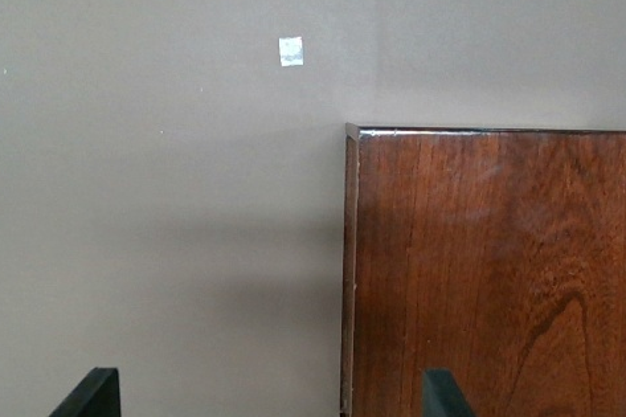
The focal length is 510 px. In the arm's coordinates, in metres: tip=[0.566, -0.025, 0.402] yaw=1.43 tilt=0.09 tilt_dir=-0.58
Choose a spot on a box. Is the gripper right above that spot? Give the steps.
Box: at (534, 306)
Spot straight below the gripper: (309, 186)
Offset right in the image ~ 0.164 m
Offset up in the image ~ -0.055 m
Image right, in the arm's axes = (cos(yaw), sin(yaw)) = (cos(1.43), sin(1.43)) = (0.140, 0.990)
Image up, in the arm's axes = (-sin(yaw), cos(yaw)) = (-0.990, 0.140)
Move = offset right * image right + offset up * image up = 0.164 * (0.140, 0.990) + (-0.055) * (-0.990, 0.140) = (0.077, 0.155) m
New position = tip + move = (0.566, -0.025) + (0.077, 0.155) = (0.643, 0.130) m
Length of the move = sqrt(0.077**2 + 0.155**2) = 0.173 m
Lined up (within 0.02 m)? 0.173 >= 0.02, so no
